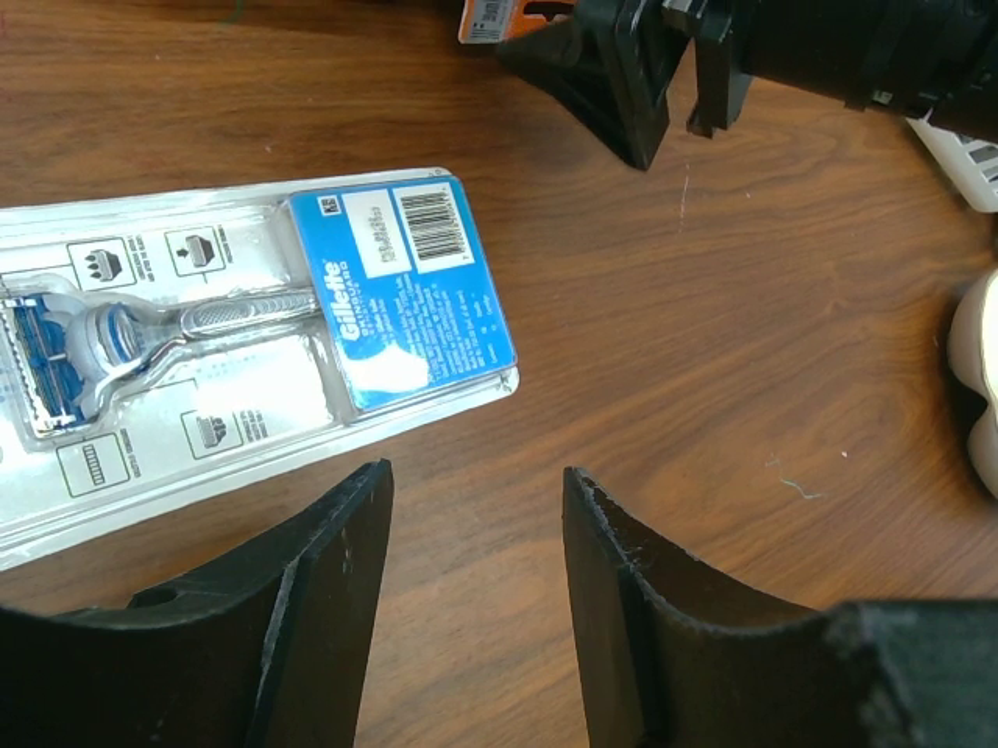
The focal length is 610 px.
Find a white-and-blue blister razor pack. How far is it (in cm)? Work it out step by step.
Location: (206, 342)
Edges: (172, 193), (264, 478)
Size in pixels = √((264 - 172)² + (478 - 193)²) = 299 px
True size ≈ 10.4 cm
Depth = focal length × true size / size in pixels = 610 × 10.4 / 299 = 21.2 cm
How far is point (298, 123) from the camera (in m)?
0.238
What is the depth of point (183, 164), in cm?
21.4
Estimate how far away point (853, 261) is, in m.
0.428
